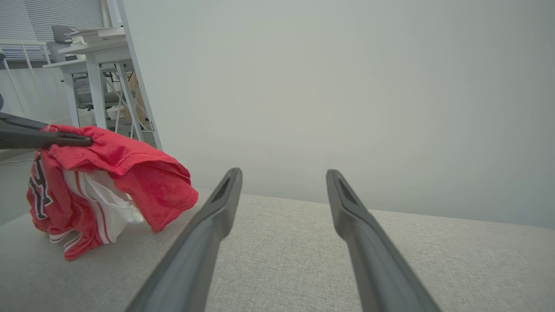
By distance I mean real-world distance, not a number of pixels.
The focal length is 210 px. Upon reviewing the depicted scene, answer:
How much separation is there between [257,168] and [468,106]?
0.531 metres

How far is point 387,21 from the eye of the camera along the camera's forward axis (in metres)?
0.414

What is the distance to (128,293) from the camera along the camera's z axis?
23.8 centimetres

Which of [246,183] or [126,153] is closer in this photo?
[126,153]

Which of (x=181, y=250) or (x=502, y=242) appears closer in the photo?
(x=181, y=250)

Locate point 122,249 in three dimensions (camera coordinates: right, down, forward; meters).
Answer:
(-0.226, 0.137, 0.303)

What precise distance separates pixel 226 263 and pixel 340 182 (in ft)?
0.767

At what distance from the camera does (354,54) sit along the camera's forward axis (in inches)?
17.98

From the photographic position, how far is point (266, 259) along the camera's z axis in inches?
10.80

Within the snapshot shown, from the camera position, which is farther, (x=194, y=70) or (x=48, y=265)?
(x=194, y=70)

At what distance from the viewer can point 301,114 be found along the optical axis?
1.800 feet

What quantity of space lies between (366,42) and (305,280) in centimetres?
45.6

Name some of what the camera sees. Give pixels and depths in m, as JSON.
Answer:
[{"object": "worktop", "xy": [282, 268], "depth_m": 0.260}, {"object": "garment", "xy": [143, 173], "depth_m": 0.288}, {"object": "white sleeve", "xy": [100, 203], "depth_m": 0.269}]

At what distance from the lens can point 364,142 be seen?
1.707 ft

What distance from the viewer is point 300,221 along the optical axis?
34.9 centimetres

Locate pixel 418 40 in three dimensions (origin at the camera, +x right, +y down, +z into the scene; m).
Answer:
(0.278, -0.226, 0.408)

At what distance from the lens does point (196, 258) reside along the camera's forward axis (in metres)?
0.066

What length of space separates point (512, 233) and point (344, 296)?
0.981ft
